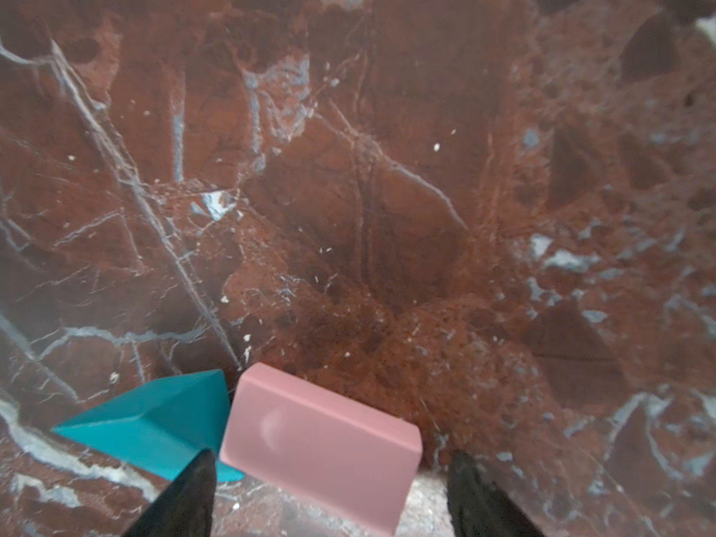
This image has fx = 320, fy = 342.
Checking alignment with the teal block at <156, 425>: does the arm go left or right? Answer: Left
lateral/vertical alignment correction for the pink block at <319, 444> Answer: Left: 0.2 cm; up: 0.0 cm
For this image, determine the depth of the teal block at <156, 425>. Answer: 8.7 cm
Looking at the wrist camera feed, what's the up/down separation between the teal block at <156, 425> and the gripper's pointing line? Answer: Up: 1.6 cm
